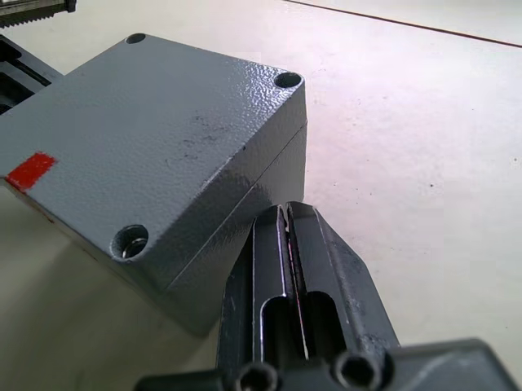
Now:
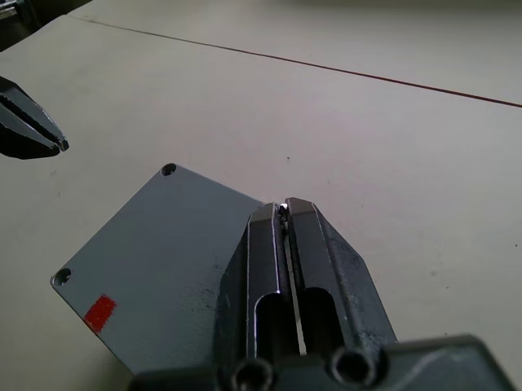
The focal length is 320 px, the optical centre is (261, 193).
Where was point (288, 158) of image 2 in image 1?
hidden
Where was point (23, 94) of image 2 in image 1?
out of view
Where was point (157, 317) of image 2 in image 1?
[90, 167]
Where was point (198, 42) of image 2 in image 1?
out of view
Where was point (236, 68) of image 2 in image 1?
out of view
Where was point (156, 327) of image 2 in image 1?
[88, 178]
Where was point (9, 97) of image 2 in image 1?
out of view
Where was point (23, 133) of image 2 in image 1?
out of view
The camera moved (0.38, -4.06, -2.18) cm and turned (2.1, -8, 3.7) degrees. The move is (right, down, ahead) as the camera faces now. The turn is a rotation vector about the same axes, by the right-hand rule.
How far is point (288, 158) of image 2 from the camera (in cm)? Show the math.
In image 1: hidden, so can't triangulate
Depth by eye ≈ 20.4 cm
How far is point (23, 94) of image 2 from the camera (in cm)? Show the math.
In image 1: out of view, so can't triangulate
Depth by eye ≈ 16.5 cm
